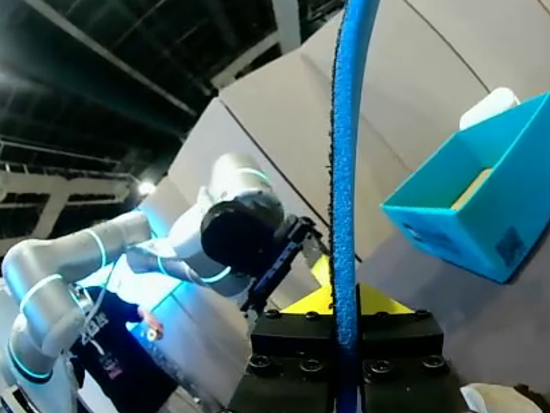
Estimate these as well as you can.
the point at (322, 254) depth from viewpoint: 25.6 cm
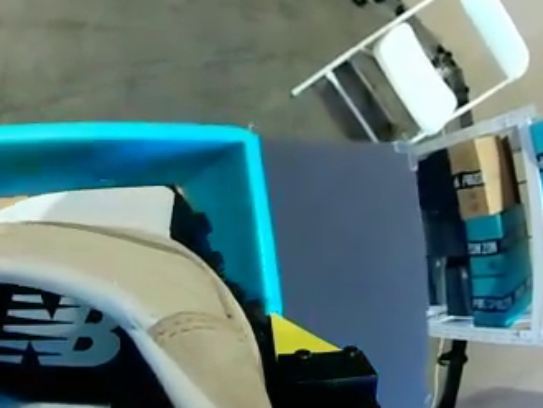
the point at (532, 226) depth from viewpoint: 92.2 cm
